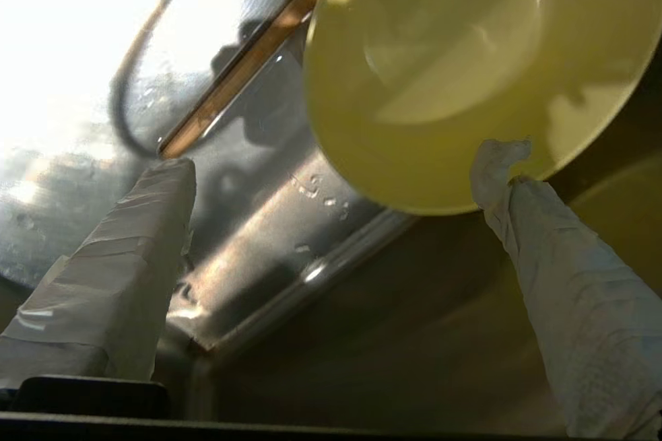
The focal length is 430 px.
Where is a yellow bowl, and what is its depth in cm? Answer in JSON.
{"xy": [465, 54], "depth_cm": 17.8}
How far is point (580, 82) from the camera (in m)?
0.161
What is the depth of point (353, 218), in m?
0.232
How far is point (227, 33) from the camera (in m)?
0.173
